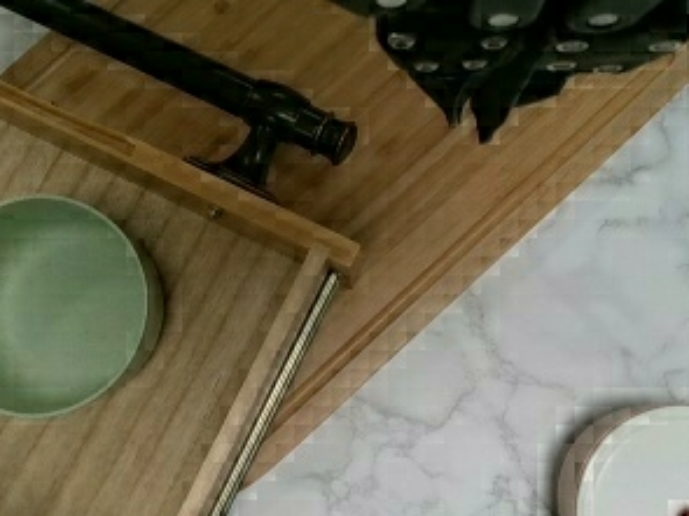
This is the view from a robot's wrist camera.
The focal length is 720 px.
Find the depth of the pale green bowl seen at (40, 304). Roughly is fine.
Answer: 42 cm from the camera.
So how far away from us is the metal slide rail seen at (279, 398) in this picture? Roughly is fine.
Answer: It's roughly 37 cm from the lens.
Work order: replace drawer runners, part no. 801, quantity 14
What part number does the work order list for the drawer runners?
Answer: Part no. 801
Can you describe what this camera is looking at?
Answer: The camera looks down at an open wooden drawer with a black bar handle and a round green dish inside. Beneath it is a wooden board lying on a pale, marble-patterned surface. Black gripper fingers reach in from the top, and part of a round white object shows in the bottom right corner.
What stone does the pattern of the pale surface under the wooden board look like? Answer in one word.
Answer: Marble
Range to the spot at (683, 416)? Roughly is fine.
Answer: I'd estimate 38 cm.
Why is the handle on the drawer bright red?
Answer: It isn't red; the handle is black.
